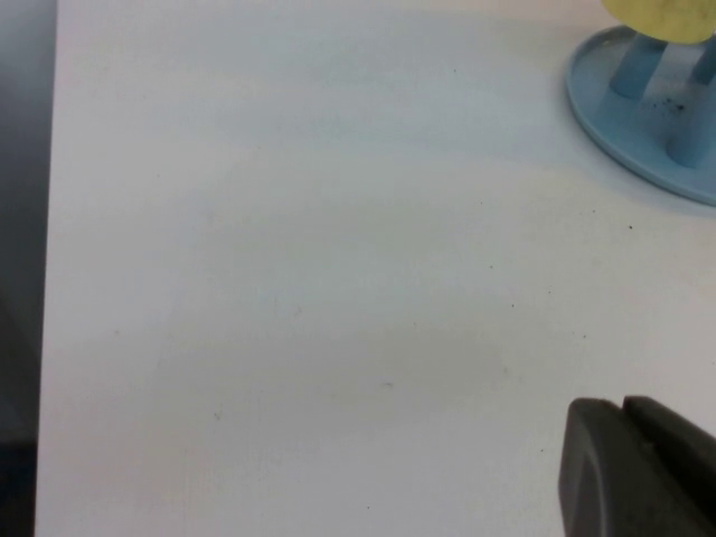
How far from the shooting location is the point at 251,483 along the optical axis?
0.994 ft

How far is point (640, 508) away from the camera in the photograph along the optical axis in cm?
7.7

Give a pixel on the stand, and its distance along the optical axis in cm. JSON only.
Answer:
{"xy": [627, 124], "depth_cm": 47.4}

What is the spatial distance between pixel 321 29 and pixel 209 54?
89 millimetres

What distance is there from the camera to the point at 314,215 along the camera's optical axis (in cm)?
40.3

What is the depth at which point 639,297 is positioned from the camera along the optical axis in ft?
1.27

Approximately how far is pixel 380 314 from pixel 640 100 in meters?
0.28

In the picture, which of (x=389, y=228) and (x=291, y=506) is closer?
(x=291, y=506)

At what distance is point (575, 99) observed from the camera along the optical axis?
0.48 m

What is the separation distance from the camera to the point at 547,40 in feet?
1.76

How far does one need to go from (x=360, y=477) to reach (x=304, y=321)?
0.09 meters

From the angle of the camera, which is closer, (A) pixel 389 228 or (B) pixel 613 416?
(B) pixel 613 416

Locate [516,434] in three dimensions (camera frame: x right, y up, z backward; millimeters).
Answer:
(79, -76, -329)

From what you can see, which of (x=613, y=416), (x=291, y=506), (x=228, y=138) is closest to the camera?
(x=613, y=416)

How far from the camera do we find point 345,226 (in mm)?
400

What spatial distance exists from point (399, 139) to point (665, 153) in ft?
0.59

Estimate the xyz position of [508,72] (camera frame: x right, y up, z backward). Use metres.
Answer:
(0.115, 0.153, -0.507)

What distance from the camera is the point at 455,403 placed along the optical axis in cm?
33.6
